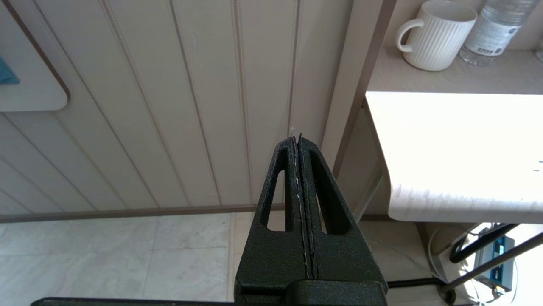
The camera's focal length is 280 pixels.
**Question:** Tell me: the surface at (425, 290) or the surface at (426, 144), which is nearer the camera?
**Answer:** the surface at (426, 144)

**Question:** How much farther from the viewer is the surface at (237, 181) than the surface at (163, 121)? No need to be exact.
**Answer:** ~236 mm

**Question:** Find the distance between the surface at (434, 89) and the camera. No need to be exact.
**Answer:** ~490 mm

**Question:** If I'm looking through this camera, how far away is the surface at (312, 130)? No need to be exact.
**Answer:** ~824 mm

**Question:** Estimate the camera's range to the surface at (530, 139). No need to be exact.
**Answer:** ~408 mm

